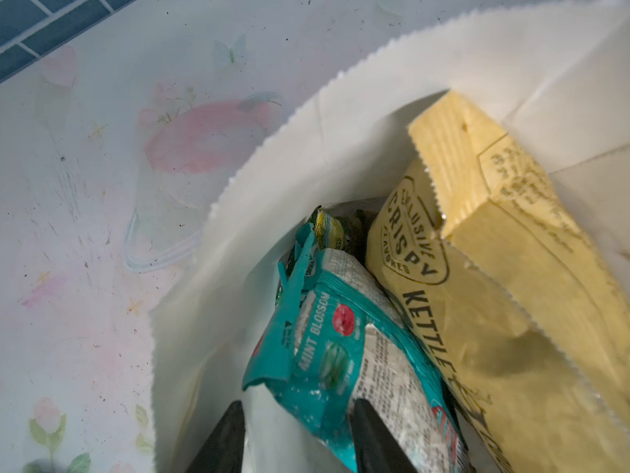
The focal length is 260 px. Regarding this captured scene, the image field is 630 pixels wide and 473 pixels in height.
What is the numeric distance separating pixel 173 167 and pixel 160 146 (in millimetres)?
32

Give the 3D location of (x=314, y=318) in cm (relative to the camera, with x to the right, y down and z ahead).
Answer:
(-0.1, 3.0, 9.9)

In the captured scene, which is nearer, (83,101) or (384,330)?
(384,330)

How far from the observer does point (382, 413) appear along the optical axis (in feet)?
0.297

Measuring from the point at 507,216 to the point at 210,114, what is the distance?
1.127ft

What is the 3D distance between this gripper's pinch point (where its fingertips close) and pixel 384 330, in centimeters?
4.7

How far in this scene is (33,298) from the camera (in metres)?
0.333

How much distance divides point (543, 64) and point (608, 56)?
0.46 inches

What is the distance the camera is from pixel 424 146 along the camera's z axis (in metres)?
0.087

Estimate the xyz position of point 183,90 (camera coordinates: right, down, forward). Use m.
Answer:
(-0.169, -0.171, 0.339)

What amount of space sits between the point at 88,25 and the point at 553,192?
548 mm

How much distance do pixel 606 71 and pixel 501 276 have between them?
0.052m

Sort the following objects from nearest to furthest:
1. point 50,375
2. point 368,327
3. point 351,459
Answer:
point 351,459, point 368,327, point 50,375

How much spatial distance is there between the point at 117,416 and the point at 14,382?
0.533ft

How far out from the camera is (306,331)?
0.095 m

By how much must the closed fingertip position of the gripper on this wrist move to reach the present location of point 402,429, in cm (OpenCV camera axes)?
(3.9, 0.6, 0.3)

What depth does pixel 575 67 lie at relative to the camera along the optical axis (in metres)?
0.076

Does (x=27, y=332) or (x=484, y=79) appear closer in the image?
(x=484, y=79)

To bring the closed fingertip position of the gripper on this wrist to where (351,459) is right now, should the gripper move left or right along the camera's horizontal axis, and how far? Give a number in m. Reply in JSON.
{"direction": "right", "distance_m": 0.019}

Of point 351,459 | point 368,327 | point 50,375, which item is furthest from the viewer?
point 50,375

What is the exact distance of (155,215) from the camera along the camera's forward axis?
33.2cm

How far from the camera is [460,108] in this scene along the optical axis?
0.086 metres

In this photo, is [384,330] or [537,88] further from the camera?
[384,330]

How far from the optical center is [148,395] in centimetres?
31.9

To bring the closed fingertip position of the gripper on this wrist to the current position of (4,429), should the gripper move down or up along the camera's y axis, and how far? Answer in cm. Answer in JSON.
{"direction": "down", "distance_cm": 19.6}

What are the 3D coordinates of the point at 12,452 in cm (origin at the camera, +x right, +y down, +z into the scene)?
(-43.3, 28.6, 32.3)

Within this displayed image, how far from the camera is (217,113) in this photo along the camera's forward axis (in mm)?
336
